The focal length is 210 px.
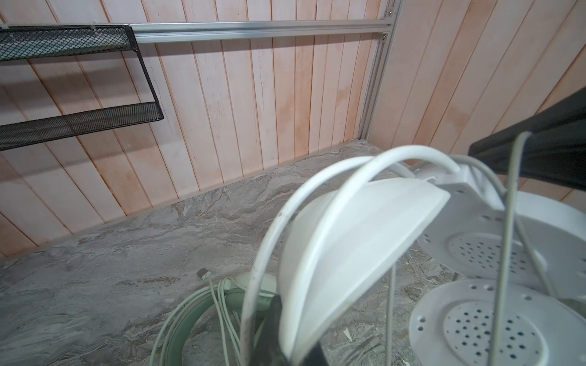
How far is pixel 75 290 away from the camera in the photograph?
0.407m

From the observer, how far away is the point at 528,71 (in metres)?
0.485

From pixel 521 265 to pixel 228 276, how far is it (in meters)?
0.423

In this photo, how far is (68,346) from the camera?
1.115 feet

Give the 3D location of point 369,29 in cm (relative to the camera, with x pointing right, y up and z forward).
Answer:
(25.6, 46.3, 63.7)

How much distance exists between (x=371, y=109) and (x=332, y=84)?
0.222 meters

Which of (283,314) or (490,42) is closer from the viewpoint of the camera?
(283,314)

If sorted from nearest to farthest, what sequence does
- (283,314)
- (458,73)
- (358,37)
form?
1. (283,314)
2. (458,73)
3. (358,37)

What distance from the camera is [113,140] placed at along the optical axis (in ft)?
1.582

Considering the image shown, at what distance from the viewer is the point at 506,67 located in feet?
1.679

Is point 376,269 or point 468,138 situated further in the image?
point 468,138

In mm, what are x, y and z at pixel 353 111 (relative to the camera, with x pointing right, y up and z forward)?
(272, 298, 842)

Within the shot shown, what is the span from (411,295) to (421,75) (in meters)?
0.635

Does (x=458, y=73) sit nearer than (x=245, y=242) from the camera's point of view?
No

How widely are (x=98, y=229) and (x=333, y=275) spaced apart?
67.5cm

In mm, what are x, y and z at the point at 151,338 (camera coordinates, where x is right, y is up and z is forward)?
(-232, -238, 350)

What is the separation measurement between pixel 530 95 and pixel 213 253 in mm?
830

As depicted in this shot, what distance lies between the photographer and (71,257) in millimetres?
461

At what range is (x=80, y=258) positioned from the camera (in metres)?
0.459

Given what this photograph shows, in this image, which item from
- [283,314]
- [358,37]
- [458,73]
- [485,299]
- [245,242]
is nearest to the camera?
[283,314]

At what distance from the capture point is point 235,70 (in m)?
0.546

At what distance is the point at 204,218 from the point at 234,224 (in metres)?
0.086

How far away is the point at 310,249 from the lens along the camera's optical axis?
0.070m
